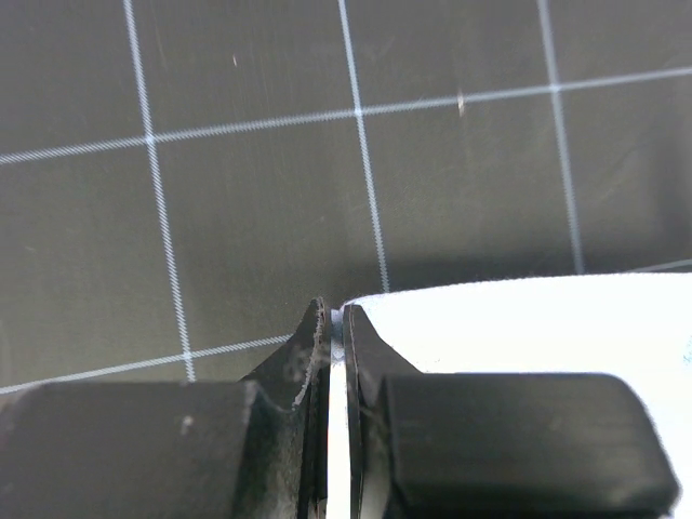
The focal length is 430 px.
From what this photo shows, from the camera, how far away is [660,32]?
23.1cm

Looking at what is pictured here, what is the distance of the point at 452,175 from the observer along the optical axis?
0.22 meters

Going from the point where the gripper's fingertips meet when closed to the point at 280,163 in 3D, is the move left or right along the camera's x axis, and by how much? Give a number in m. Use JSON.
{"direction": "left", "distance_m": 0.030}

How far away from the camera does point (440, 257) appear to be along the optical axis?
8.67 inches

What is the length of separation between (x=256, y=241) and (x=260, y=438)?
179 mm

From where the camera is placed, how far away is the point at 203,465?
0.098 ft

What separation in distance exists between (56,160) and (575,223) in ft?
0.87

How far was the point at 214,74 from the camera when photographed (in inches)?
8.12

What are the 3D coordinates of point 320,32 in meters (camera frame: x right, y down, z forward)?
(-0.013, -0.115, 0.211)

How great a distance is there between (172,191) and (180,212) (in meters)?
0.01

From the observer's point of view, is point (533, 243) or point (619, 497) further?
point (533, 243)

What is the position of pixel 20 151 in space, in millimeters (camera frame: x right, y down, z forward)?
(-154, -52, 198)

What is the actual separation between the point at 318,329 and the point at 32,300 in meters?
0.17

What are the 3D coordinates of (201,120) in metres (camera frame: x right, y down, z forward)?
(-0.071, -0.069, 0.206)

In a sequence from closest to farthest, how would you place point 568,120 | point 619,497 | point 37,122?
1. point 619,497
2. point 37,122
3. point 568,120

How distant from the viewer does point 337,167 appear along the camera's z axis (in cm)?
21.4

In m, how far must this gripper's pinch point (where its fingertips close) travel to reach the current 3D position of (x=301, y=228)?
0.07

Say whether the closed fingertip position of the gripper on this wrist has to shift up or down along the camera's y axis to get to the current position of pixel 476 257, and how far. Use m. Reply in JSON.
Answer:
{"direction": "up", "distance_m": 0.020}

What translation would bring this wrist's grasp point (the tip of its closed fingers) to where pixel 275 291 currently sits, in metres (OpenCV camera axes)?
(-0.032, -0.004, 0.063)

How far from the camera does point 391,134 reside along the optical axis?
0.22 m

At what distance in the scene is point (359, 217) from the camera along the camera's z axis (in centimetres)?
21.5

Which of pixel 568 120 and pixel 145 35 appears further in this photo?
pixel 568 120

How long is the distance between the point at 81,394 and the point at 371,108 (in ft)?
0.67

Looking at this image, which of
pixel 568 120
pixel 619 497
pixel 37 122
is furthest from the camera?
pixel 568 120

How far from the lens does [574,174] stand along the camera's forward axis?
0.746ft

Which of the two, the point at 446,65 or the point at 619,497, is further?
the point at 446,65

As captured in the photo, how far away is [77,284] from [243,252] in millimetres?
80
